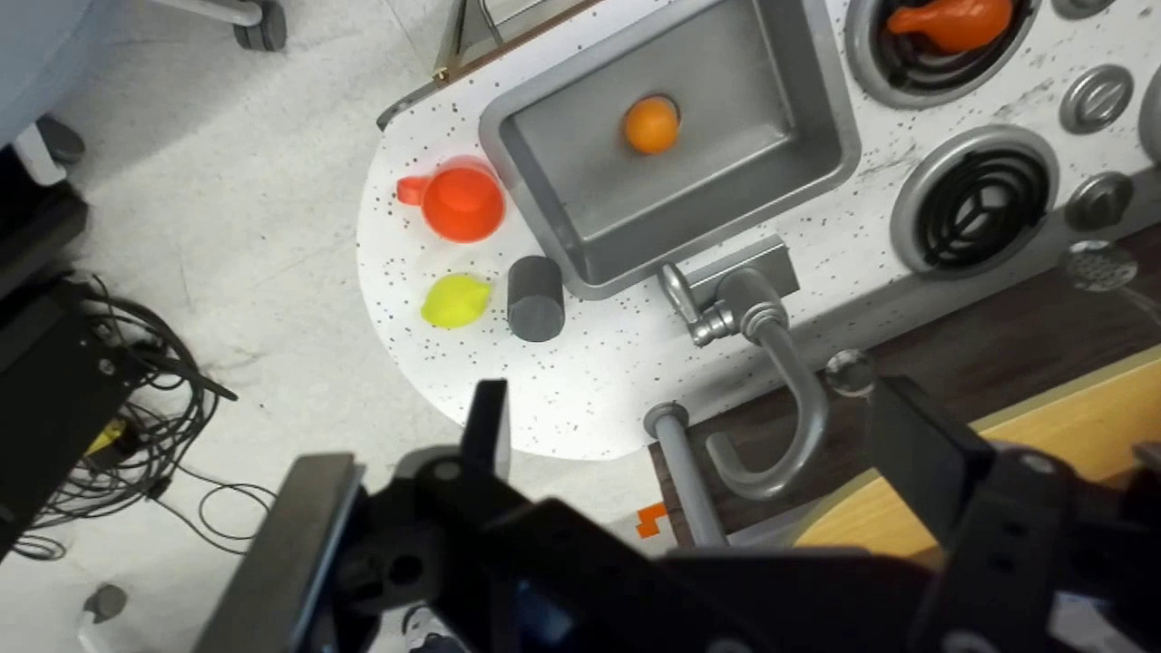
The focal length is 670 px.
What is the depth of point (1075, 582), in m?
0.114
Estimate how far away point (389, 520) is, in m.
0.110
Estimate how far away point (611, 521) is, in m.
1.497
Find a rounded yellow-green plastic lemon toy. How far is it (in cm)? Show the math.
Position in the image: (455, 299)
Opposite edges: (426, 295), (485, 308)
Size in the image = √((485 − 426)² + (308 − 295)²) = 60 px
True size ≈ 4.7 cm
Distance from the camera = focal length × true size / size in the image = 670 × 4.7 / 60 = 52.5 cm
